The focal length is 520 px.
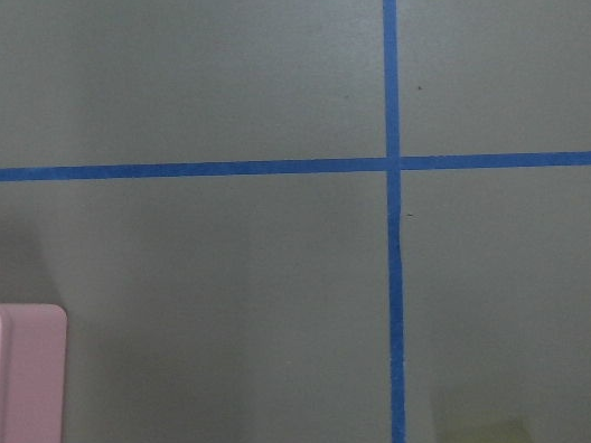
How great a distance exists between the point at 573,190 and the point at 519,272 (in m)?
0.072

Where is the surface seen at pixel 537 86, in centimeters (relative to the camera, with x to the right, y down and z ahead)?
(18.0, -10.0, 38.7)

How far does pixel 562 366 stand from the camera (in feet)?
1.213

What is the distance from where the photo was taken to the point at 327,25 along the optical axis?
0.392m

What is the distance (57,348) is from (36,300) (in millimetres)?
46

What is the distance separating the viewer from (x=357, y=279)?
0.376 meters

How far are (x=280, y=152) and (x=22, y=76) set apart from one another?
0.207 meters

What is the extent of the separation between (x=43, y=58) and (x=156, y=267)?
185 millimetres

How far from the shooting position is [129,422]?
0.369 metres

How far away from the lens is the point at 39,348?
325 mm

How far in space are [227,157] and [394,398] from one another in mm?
213

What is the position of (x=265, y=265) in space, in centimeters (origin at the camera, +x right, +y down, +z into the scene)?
(-2.2, 3.2, 37.8)

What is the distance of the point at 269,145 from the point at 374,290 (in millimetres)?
131

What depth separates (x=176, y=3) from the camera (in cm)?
39.5

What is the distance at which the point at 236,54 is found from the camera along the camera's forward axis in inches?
15.39

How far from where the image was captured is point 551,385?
36.9cm

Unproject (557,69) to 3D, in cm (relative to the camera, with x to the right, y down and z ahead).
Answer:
(19.5, -11.3, 38.8)

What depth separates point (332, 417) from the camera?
36.8 cm
